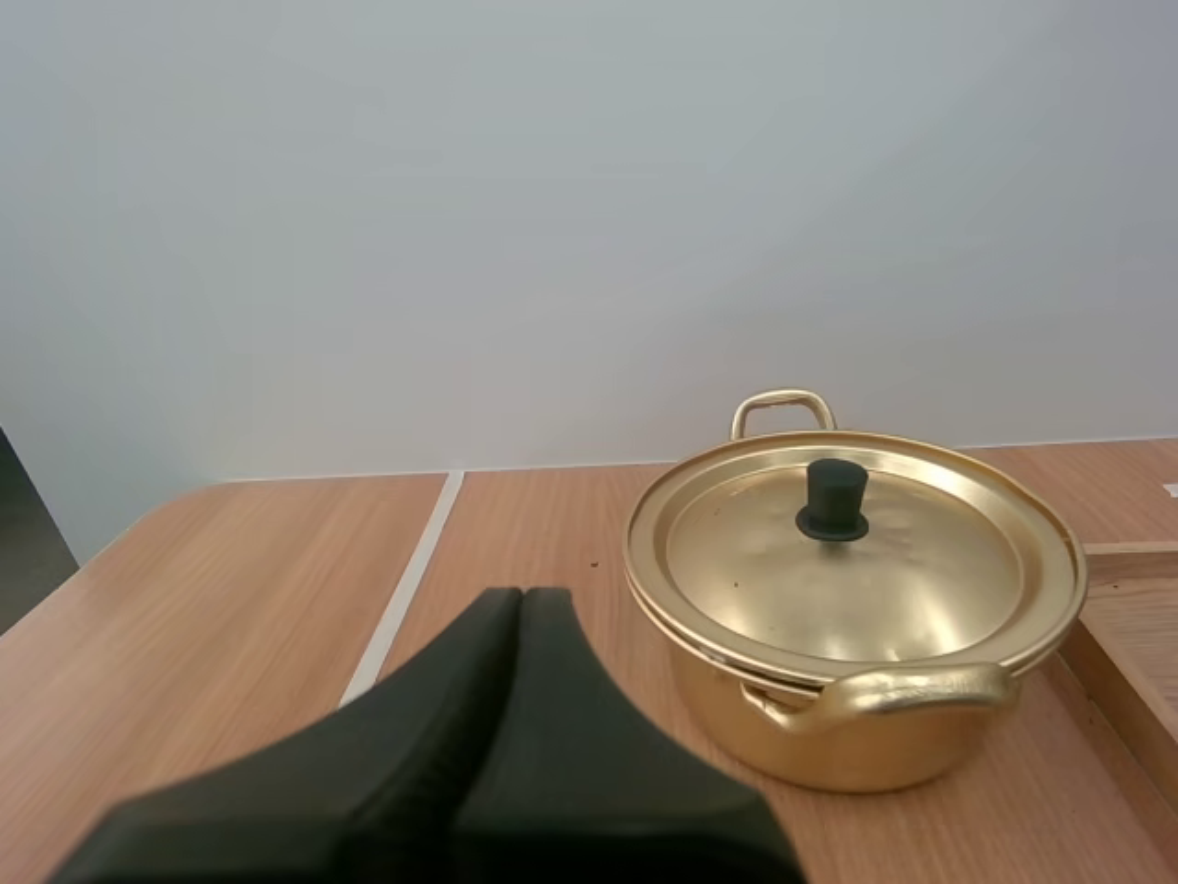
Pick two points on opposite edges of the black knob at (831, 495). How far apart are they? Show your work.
Actual size ≈ 3.1 cm
Edges: (831, 459), (831, 542)
Apparent size = 542 - 459 = 83 px
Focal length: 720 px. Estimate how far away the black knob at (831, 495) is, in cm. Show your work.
Distance from the camera = focal length · actual size / apparent size = 720 · 3.1 / 83 = 26.9 cm
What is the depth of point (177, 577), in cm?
42.1
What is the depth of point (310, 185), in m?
0.426
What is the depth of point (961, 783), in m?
0.259
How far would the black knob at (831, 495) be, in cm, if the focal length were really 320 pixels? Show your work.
Distance from the camera = focal length · actual size / apparent size = 320 · 3.1 / 83 = 12.0 cm
